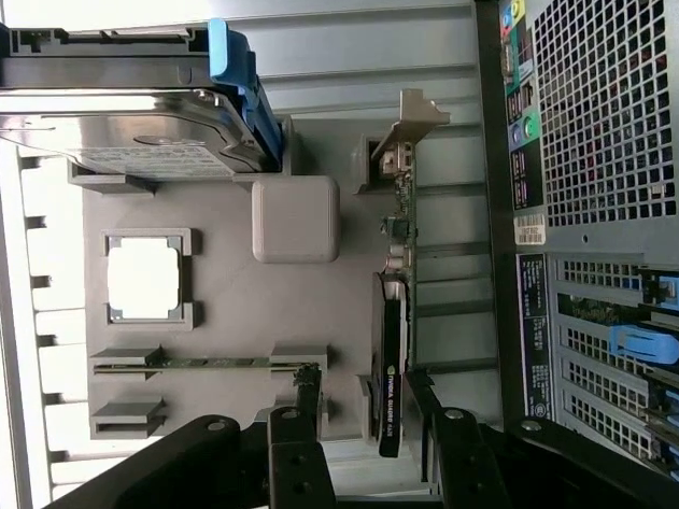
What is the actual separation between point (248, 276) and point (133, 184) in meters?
0.088

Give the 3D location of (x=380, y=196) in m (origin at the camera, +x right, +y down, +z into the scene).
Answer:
(0.027, -0.038, 0.280)

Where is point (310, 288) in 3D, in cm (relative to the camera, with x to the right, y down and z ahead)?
(-1.9, 2.3, 28.0)

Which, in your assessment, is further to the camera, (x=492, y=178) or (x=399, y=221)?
(x=492, y=178)

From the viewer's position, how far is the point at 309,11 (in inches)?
11.10

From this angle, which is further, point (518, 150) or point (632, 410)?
point (518, 150)

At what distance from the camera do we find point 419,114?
15.9 cm

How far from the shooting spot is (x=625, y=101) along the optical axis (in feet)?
0.546

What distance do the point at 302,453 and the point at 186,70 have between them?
0.112 metres

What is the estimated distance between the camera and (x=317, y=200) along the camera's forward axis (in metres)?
0.138

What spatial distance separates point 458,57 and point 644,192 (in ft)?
0.548

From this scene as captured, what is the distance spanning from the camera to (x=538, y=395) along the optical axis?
27.0cm

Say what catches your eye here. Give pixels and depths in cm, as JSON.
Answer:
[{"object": "grey holder", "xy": [243, 307], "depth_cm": 27.8}, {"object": "CPU", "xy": [147, 279], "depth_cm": 26.1}, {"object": "silver hard drive", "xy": [137, 126], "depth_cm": 14.9}, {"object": "gpu", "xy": [390, 355], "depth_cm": 20.5}, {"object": "thin RAM stick", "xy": [211, 362], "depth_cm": 26.6}]

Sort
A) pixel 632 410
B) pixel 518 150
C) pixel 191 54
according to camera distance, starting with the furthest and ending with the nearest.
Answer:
pixel 518 150, pixel 632 410, pixel 191 54

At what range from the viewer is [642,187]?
158 mm

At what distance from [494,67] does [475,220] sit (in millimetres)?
97

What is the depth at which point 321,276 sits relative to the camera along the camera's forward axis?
0.918 ft

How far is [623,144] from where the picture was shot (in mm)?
166
